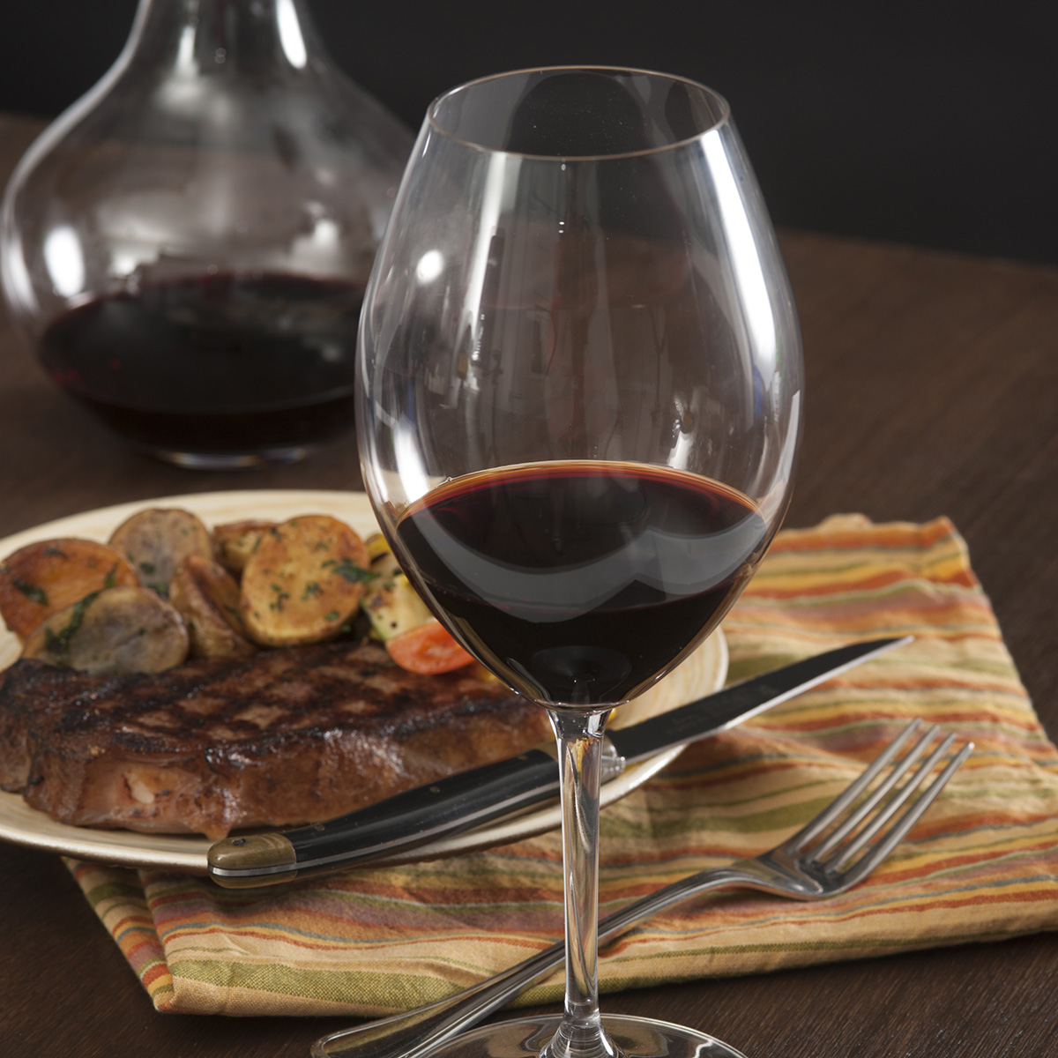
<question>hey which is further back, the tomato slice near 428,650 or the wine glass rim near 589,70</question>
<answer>the tomato slice</answer>
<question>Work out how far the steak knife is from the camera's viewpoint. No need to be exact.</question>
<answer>about 55 cm</answer>
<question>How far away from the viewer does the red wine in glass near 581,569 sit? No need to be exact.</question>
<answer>about 45 cm</answer>
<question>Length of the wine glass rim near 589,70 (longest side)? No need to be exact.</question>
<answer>about 7 cm</answer>
